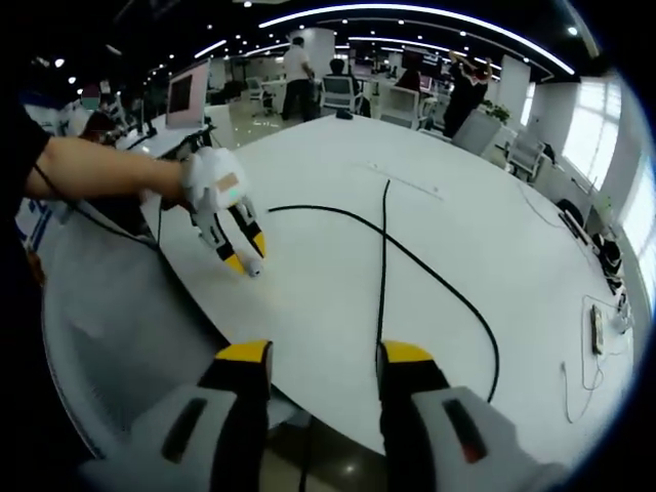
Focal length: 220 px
Along the viewing direction, how far away is the surface at (256, 123)? Answer: 3.632m.
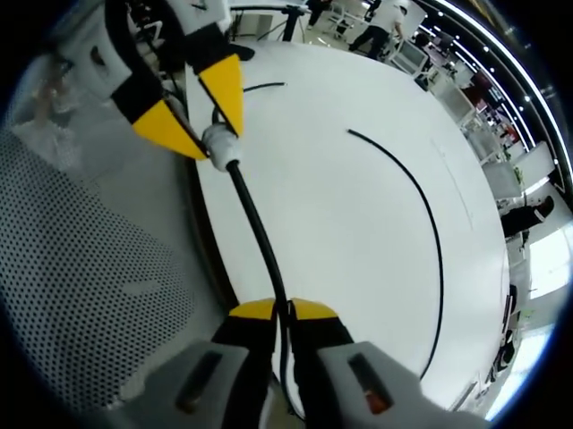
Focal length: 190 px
Along the viewing direction, how far away is the surface at (269, 215)? Answer: 0.204m.
